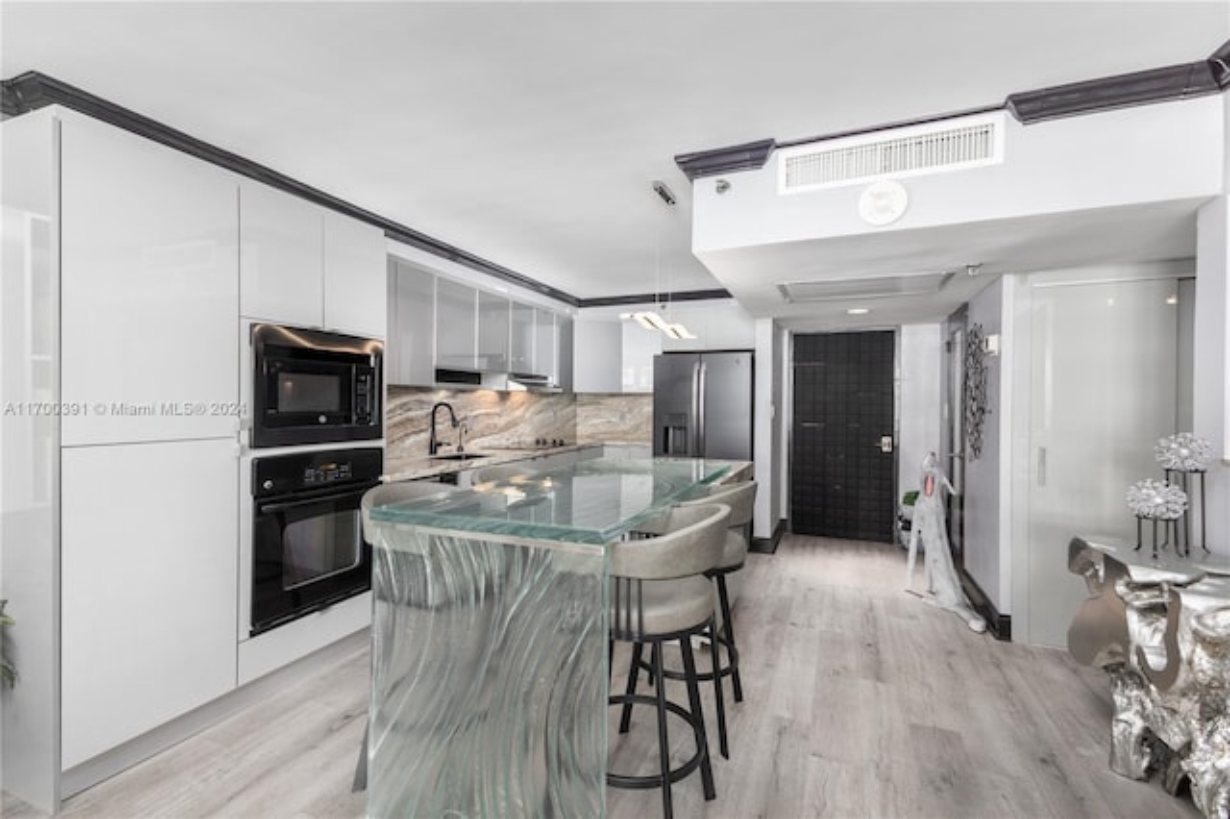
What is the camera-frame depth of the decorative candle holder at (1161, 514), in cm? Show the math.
Opposite edges: (1155, 478), (1155, 558)
Actual size parallel to the image plane ≈ 30.3 cm
Size in the image = 558 - 478 = 80 px
Focal length ≈ 580 px
Depth = focal length * actual size / size in the image = 580 * 30.3 / 80 = 219.7 cm
